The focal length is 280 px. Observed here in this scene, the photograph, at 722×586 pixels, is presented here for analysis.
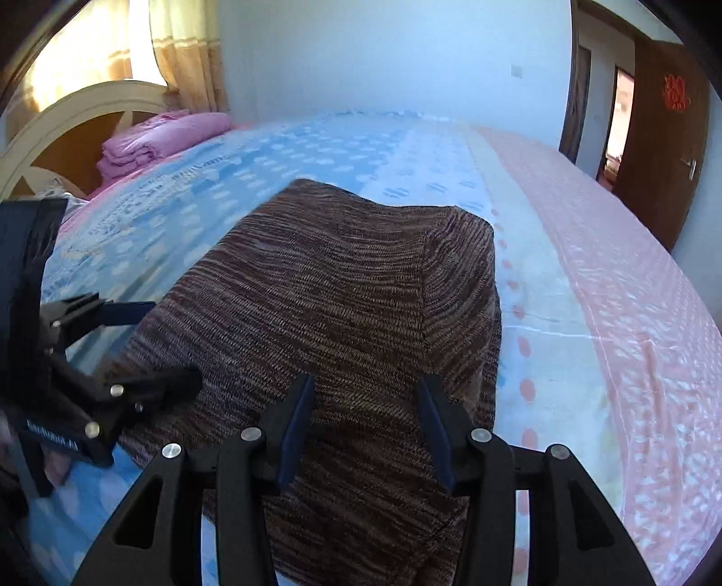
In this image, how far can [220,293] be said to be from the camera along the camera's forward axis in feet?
0.56

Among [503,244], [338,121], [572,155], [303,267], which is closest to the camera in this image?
[303,267]

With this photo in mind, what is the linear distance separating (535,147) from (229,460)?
42.98 inches

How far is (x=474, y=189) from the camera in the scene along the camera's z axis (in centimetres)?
33.1

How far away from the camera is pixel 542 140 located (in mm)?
1441

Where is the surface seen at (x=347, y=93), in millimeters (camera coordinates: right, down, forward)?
(-118, -1590, 1580)

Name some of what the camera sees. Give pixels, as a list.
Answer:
- headboard (68, 131)

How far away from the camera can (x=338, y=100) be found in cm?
162.4

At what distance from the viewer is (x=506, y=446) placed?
65mm

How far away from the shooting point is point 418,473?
0.329ft

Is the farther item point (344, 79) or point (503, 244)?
point (344, 79)

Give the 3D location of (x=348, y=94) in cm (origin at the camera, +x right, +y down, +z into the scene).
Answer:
(-11.5, -158.6, 158.6)

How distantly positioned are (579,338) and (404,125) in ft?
2.75

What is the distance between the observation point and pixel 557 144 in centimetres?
141.4

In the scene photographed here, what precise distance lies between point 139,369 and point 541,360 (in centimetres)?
25.5

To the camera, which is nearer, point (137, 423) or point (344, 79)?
point (137, 423)

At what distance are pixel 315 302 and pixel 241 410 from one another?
7.7 centimetres

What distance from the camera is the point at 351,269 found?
7.33 inches
